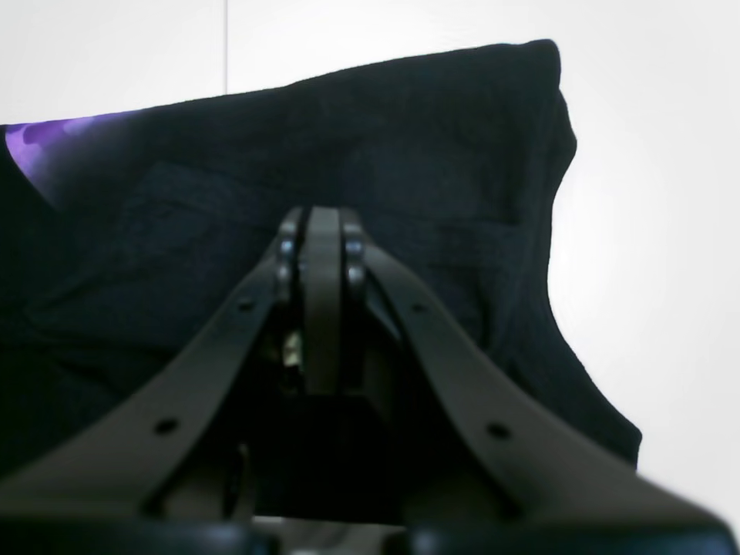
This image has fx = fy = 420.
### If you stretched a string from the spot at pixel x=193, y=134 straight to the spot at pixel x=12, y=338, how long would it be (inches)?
Around 4.2 inches

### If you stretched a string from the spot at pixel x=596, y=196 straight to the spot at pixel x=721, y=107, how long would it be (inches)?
Around 2.9 inches

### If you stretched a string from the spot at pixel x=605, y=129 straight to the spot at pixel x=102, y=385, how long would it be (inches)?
Around 9.7 inches

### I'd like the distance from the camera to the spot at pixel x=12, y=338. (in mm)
Around 150 millimeters

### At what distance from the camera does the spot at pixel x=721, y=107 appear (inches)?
Around 8.4 inches

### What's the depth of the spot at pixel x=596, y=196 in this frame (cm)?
Around 20.9 centimeters

